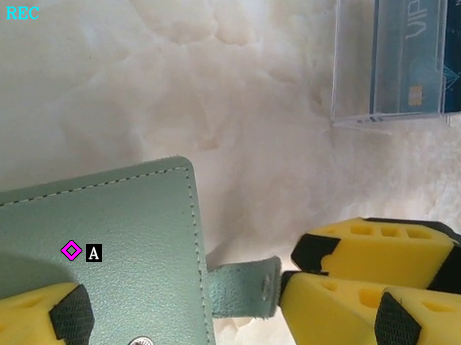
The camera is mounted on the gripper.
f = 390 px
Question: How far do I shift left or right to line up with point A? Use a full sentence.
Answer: I need to move sideways to line up with point A, and the move is 0.039 meters to the left.

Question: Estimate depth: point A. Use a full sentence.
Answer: The range from the camera to point A is 0.093 meters.

